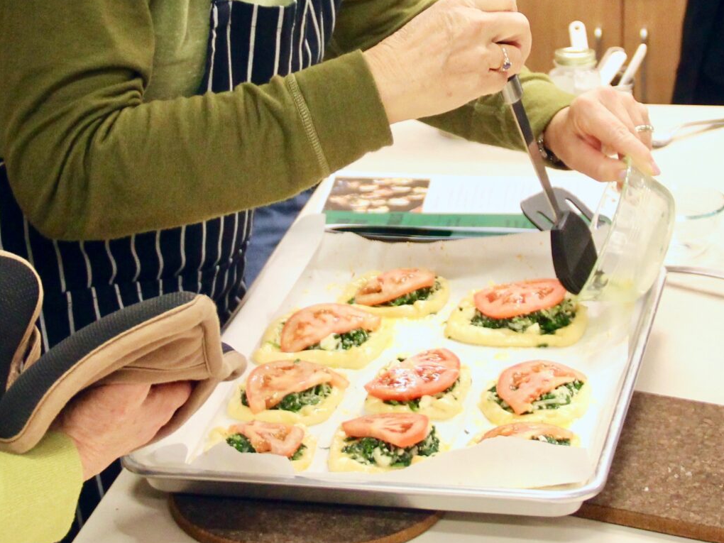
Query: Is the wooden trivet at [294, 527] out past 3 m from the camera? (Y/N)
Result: N.
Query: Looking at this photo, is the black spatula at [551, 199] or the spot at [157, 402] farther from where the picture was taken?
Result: black spatula at [551, 199]
